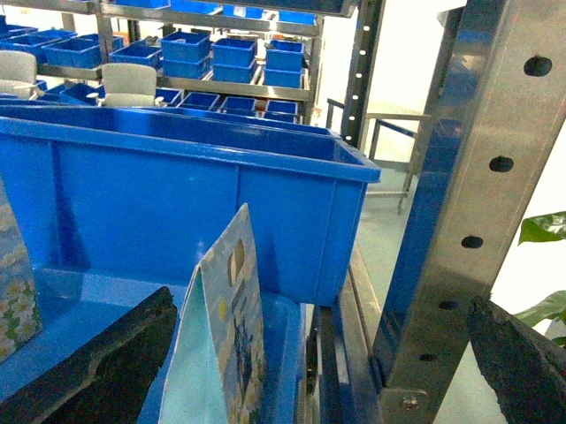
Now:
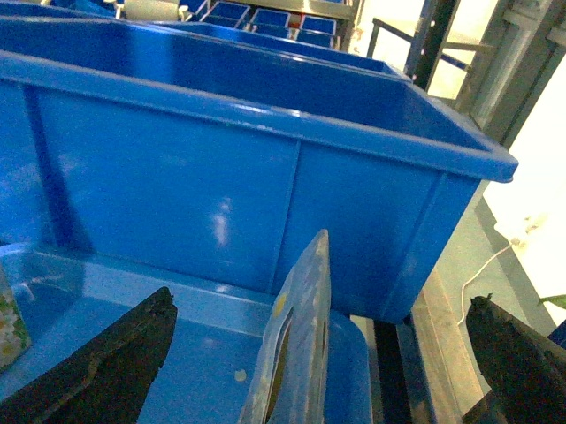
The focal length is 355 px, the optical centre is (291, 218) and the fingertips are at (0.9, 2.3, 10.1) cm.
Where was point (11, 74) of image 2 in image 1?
[39, 134]
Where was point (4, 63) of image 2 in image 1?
[31, 126]
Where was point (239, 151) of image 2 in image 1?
[197, 177]
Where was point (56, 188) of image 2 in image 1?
[66, 221]
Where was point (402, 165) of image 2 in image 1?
[309, 178]
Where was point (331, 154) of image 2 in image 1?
[260, 174]
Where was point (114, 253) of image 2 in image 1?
[107, 266]
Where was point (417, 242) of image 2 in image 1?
[330, 233]
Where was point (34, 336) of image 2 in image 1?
[43, 324]
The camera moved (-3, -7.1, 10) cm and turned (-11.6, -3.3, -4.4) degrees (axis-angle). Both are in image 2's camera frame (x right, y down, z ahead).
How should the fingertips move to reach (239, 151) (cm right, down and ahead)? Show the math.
Same point in image 1: (197, 177)
Lens distortion: small
With the camera's turn undone = (197, 177) rotated by (11.6, 3.3, 4.4) degrees = (221, 96)
Parallax in y = 96 - 151 = -55 px
Pixels from centre = 96 - 218 = -122 px
Depth = (focal length * move down - pixels from centre * move ahead) / parallax = (355 * (-7.1) - (-122) * 10) / (-55) = (-2520.5 - (-1220)) / (-55) = -1300.5 / (-55) = 23.6 cm
Right of the camera = (x - centre x) * depth / focal length = (239 - 291) * 23.6 / 355 = -3.5 cm
Down from the camera = (y - centre y) * depth / focal length = (151 - 218) * 23.6 / 355 = -4.5 cm
Offset = (right, down, depth) - fingertips = (-3.5, -4.5, 23.6) - (0.9, 2.3, 10.1) = (-4.4, -6.8, 13.5) cm
Between the fingers? no
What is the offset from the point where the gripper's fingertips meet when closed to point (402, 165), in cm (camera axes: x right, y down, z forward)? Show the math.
Same point in image 1: (309, 178)
Lens distortion: small
With the camera's turn undone = (309, 178) rotated by (11.6, 3.3, 4.4) degrees = (337, 105)
Parallax in x = 337 - 402 = -65 px
Pixels from centre = 337 - 291 = 46 px
Depth = (focal length * move right - pixels from centre * move ahead) / parallax = (355 * (-3) - 46 * 10) / (-65) = (-1065 - 460) / (-65) = -1525 / (-65) = 23.5 cm
Right of the camera = (x - centre x) * depth / focal length = (402 - 291) * 23.5 / 355 = 7.3 cm
Down from the camera = (y - centre y) * depth / focal length = (165 - 218) * 23.5 / 355 = -3.5 cm
Offset = (right, down, depth) - fingertips = (7.3, -3.5, 23.5) - (0.9, 2.3, 10.1) = (6.4, -5.8, 13.4) cm
Between the fingers? no
